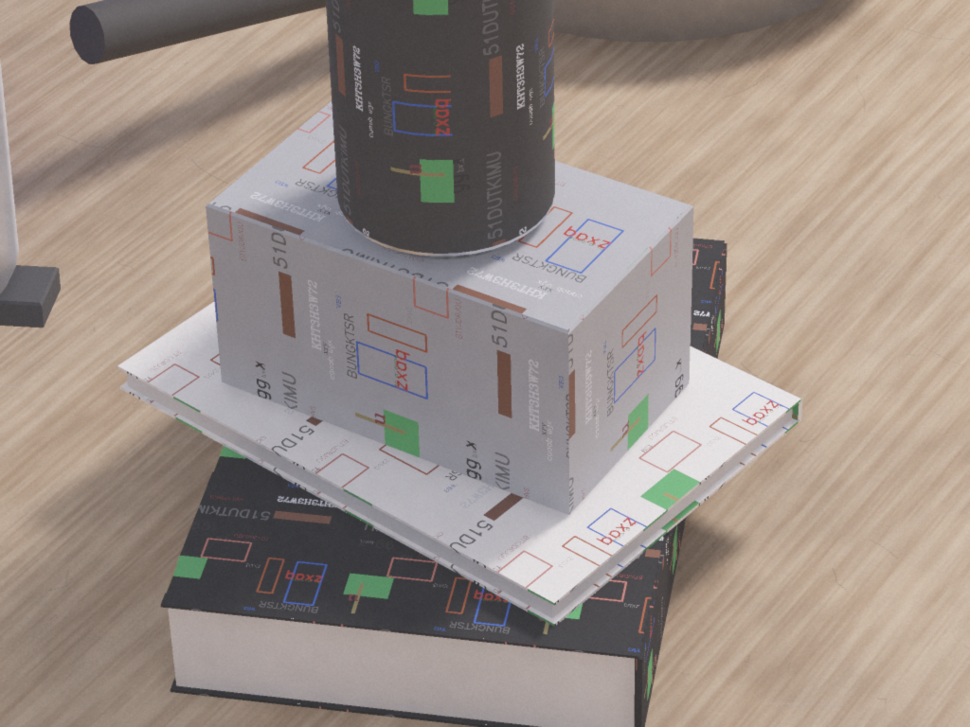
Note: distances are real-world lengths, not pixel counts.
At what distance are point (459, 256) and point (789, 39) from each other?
1.164ft

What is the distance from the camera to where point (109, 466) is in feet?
3.36

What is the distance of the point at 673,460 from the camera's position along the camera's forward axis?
951 mm

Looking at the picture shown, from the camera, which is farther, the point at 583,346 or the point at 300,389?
the point at 300,389

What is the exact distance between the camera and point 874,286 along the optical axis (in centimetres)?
109.7

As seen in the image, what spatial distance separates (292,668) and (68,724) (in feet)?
0.23

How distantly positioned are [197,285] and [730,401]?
227mm

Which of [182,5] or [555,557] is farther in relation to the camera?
[182,5]

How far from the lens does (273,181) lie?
37.49 inches

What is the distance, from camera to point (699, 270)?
1.05 meters

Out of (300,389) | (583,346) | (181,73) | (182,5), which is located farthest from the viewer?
(181,73)

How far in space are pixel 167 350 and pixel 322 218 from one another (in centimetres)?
9.3

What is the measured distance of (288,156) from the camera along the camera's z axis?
96.3 cm

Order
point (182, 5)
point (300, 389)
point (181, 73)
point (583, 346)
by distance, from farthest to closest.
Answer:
point (181, 73)
point (182, 5)
point (300, 389)
point (583, 346)

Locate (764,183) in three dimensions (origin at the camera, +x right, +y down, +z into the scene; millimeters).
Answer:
(104, -67, 1150)

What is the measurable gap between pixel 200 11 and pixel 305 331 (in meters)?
0.23

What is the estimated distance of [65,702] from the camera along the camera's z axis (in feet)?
3.07

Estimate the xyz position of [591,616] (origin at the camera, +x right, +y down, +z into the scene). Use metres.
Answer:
(0.031, 0.075, 0.909)

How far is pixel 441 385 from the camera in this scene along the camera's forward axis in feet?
3.05

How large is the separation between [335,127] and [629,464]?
0.14 m

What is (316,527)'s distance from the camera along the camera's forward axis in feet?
3.10

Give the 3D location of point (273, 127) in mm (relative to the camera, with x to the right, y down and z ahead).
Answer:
(-81, -91, 1186)
